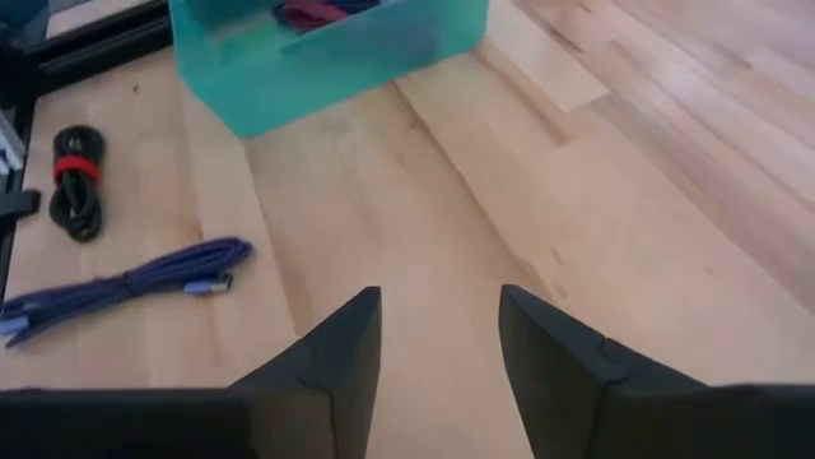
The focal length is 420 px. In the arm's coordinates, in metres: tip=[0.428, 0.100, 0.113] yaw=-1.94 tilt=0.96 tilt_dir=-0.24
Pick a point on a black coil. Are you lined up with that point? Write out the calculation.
Black coil: pixel (75, 196)
Where the gripper would land if lowered straight down: (470, 401)
Error right in the picture: about -0.284 m
Error up in the picture: about 0.150 m
Picture right, in the arm's axes = (cos(yaw), sin(yaw)) = (cos(-1.94), sin(-1.94)) = (-0.361, -0.933)
Picture up, in the arm's axes = (-sin(yaw), cos(yaw)) = (0.933, -0.361)
Move = error right * picture right + error up * picture up = -0.284 * (-0.361, -0.933) + 0.150 * (0.933, -0.361) = (0.242, 0.211) m
New position = tip + move = (0.428, 0.100) + (0.242, 0.211) = (0.670, 0.311) m
Distance to move = sqrt(0.242^2 + 0.211^2) = 0.321 m
Lined up (within 0.02 m)? 0.321 >= 0.02, so no
